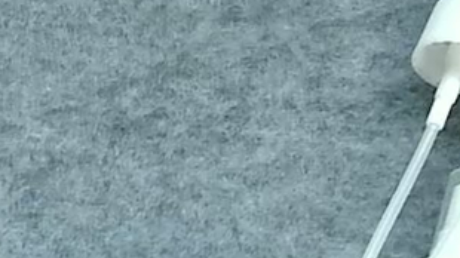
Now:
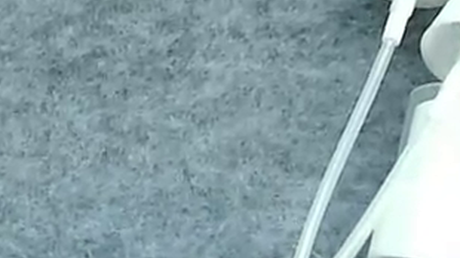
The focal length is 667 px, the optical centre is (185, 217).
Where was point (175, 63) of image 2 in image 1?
[231, 128]
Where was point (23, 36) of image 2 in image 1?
[89, 93]
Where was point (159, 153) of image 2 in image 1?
[211, 210]
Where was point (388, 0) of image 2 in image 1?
[432, 86]
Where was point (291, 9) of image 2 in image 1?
[341, 86]
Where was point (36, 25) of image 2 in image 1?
[102, 84]
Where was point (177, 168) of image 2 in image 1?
[227, 225]
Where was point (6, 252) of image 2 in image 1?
out of view
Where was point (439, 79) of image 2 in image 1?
out of view
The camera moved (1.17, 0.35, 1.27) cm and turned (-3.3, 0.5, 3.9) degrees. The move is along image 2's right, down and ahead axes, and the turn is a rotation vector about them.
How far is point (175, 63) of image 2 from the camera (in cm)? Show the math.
In image 1: (231, 128)
Lens distortion: small
Corrected for the turn = (231, 128) rotated by (3.3, -0.5, -3.9) degrees = (218, 86)
Shift in x = 218 - 175 = 43 px
Pixels from centre = 218 - 185 = 33 px
Depth = (focal length * move right - pixels from centre * move ahead) / shift = (667 * 1.17 - 33 * 1.27) / 43 = (780.39 - 41.91) / 43 = 738.48 / 43 = 17.2 cm
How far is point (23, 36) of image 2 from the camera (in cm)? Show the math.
In image 1: (89, 93)
Lens distortion: small
Corrected for the turn = (89, 93) rotated by (3.3, -0.5, -3.9) degrees = (72, 60)
Shift in x = 72 - 23 = 49 px
Pixels from centre = 72 - 185 = -113 px
Depth = (focal length * move right - pixels from centre * move ahead) / shift = (667 * 1.17 - (-113) * 1.27) / 49 = (780.39 - (-143.51)) / 49 = 923.9 / 49 = 18.9 cm
